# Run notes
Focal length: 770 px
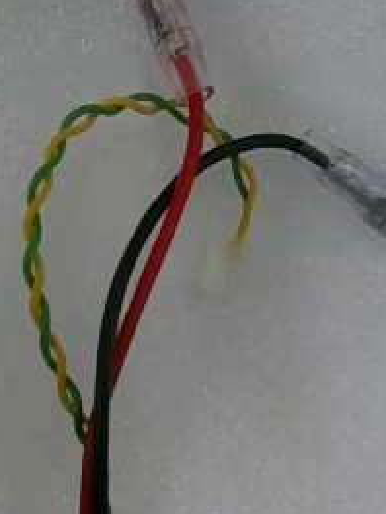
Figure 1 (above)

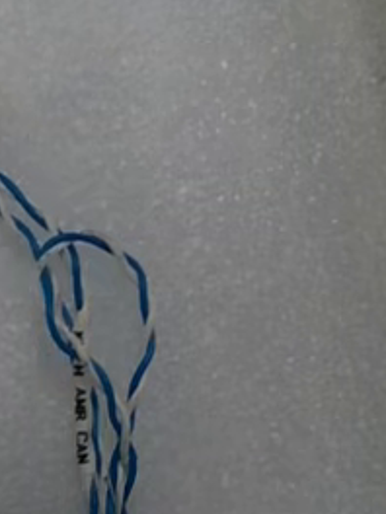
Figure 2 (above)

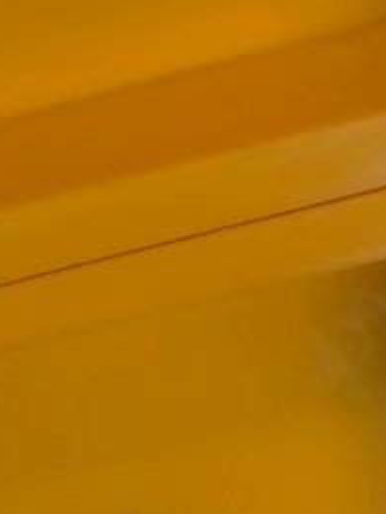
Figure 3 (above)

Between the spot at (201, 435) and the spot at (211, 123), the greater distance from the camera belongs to the spot at (201, 435).
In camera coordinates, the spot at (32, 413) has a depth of 24 centimeters.
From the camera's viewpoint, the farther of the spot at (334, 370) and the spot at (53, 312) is the spot at (334, 370).
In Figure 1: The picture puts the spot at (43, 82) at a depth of 12 centimeters.
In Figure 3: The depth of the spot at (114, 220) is 15 centimeters.
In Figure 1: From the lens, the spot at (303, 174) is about 12 centimeters away.
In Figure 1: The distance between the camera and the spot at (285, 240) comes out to 12 centimeters.
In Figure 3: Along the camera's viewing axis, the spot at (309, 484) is 27 centimeters out.
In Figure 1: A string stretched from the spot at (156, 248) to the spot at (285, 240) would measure 2 centimeters.
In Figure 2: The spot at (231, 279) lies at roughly 12 centimeters from the camera.
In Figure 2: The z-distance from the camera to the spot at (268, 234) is 12 centimeters.
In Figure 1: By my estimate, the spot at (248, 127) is 12 centimeters from the camera.
